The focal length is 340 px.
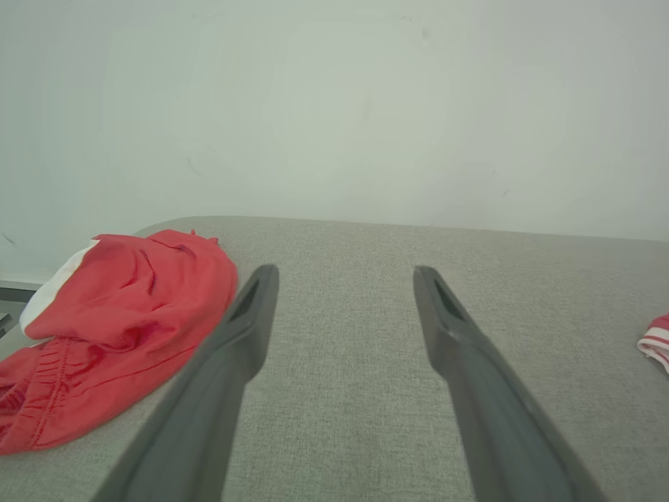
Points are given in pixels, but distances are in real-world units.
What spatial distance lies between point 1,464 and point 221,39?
1.938ft

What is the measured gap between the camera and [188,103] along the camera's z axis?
58.9 cm

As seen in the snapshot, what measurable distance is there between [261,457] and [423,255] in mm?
259

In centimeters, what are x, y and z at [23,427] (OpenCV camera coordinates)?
(-18.0, 10.1, 18.0)

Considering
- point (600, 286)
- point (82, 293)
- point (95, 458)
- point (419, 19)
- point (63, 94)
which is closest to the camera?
point (95, 458)

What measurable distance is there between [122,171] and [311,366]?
0.617 m

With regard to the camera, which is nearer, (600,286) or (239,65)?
(600,286)

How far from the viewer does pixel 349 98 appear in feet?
1.869

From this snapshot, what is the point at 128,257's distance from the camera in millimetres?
294

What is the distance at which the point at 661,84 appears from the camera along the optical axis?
0.524 meters

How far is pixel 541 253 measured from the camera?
0.391m

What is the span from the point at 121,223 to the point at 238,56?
413mm

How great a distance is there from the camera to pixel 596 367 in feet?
0.777

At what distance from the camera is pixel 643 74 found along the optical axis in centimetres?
52.1

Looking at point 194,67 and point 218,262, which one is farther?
point 194,67

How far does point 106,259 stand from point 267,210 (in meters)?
0.392

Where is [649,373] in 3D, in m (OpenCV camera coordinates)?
(0.231, 0.089, 0.233)

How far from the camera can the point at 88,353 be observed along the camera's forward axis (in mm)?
219

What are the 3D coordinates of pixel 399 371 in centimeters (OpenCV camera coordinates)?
(4.6, 8.5, 23.4)

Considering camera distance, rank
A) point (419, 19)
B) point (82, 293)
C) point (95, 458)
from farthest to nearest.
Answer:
point (419, 19) > point (82, 293) > point (95, 458)

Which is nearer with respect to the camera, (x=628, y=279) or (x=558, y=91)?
(x=628, y=279)

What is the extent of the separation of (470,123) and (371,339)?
1.532 ft

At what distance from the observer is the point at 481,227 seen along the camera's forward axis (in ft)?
2.126
